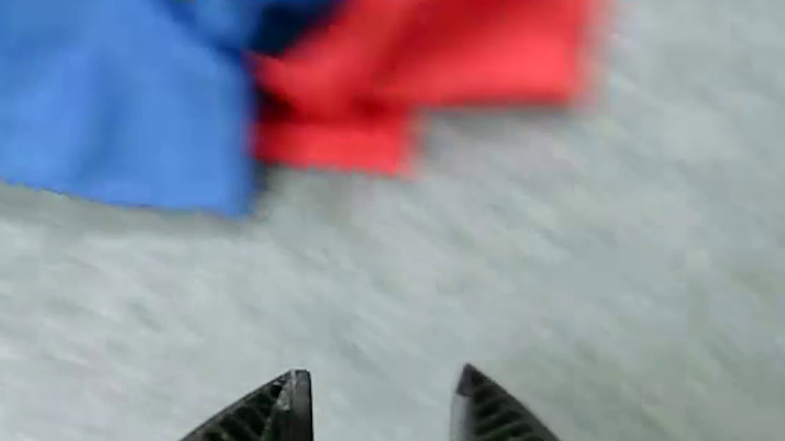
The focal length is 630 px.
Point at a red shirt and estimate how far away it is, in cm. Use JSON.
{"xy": [465, 41], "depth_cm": 22.9}
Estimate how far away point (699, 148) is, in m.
0.233
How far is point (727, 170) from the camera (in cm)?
23.1
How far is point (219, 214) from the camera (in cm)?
25.4
